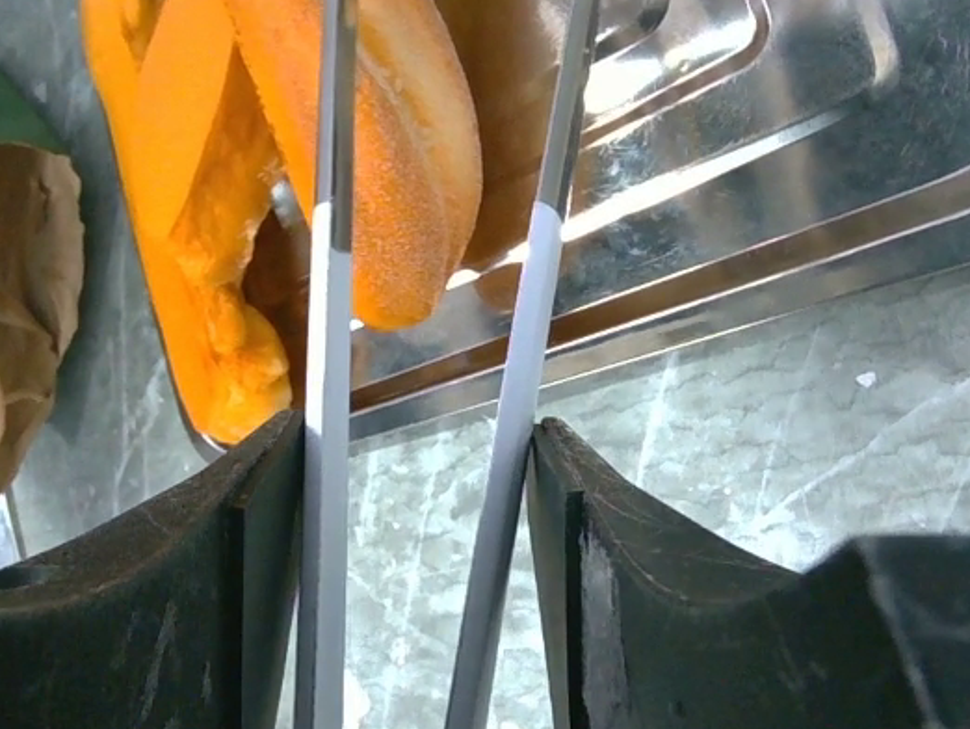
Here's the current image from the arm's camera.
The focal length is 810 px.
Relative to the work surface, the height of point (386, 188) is 5.8 centimetres.
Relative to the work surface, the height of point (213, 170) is 5.7 centimetres.
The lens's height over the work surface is 21.3 centimetres.
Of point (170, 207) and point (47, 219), point (47, 219) is lower.
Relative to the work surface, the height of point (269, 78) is 6.6 centimetres.
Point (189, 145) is 6.0 centimetres above the work surface.
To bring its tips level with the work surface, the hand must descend 10.3 centimetres.
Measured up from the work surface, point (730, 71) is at 0.0 centimetres.
